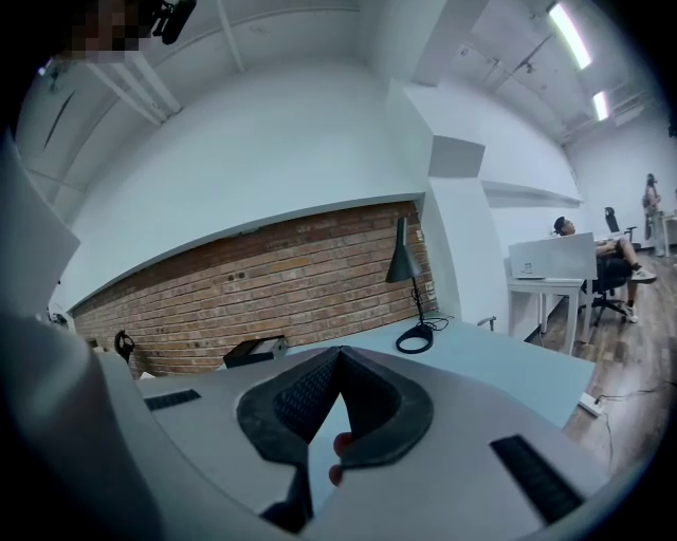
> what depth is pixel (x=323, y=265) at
Pixel (x=323, y=265) sits about 83.7cm away.
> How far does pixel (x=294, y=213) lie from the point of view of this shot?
That's 73.3cm.
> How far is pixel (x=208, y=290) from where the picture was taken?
It's 77.9cm away.
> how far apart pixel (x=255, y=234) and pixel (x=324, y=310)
Roughly 56.5cm.
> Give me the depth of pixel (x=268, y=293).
Looks like 80.9cm.
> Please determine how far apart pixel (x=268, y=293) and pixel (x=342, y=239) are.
About 49.3cm apart.
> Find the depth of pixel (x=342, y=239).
It's 85.1cm away.
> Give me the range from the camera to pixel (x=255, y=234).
The depth is 81.5cm.
